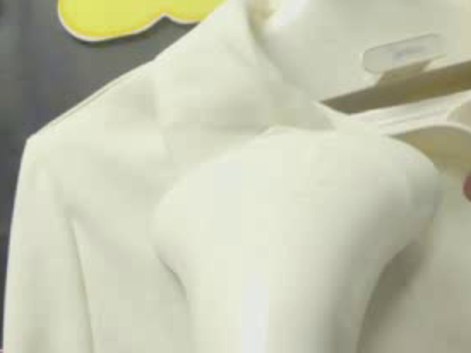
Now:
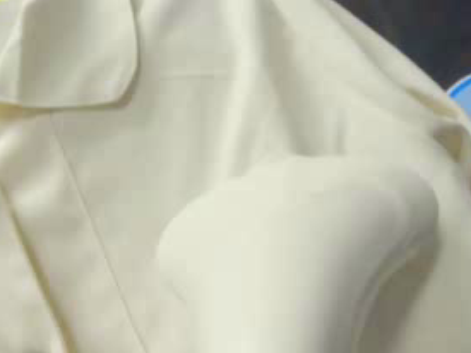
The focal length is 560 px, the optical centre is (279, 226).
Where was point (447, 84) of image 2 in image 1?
out of view
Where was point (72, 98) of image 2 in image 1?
out of view
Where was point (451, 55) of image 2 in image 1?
out of view
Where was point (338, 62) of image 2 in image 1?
out of view
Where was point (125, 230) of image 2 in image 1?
out of view
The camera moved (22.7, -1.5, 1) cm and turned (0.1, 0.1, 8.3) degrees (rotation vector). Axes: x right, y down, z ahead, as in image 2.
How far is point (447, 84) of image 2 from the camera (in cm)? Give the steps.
In image 1: out of view, so can't triangulate
Depth by eye ≈ 59.7 cm
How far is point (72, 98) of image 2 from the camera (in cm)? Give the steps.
In image 1: out of view, so can't triangulate
Depth by eye ≈ 23.8 cm
